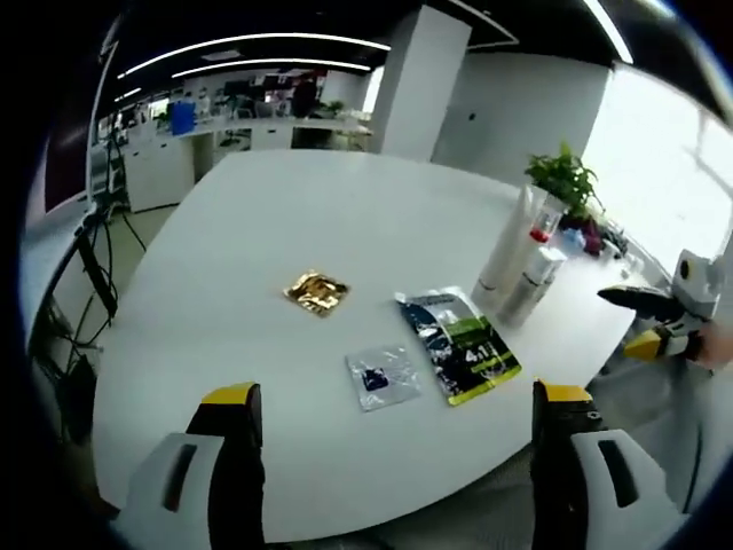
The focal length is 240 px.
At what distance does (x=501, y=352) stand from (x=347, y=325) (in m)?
0.194

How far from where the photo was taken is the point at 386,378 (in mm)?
227

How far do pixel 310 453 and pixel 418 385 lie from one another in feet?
0.408

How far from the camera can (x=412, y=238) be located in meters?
0.456

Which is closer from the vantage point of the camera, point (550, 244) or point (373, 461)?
point (373, 461)

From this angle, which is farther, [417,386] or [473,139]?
[473,139]

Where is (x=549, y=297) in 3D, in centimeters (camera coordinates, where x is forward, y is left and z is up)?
(42.1, -32.3, -3.0)

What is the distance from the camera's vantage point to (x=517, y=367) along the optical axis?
266mm

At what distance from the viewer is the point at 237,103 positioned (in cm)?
272.6

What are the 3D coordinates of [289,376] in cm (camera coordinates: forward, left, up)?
(20.3, 9.7, -8.9)

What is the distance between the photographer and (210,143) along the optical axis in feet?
6.653

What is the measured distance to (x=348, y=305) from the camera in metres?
0.292

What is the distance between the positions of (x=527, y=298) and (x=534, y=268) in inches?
1.70

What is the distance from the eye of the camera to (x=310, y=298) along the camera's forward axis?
0.286 meters

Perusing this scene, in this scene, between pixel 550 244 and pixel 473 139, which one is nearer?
pixel 550 244

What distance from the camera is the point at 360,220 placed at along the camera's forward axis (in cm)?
46.8

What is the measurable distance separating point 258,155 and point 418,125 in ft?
7.481
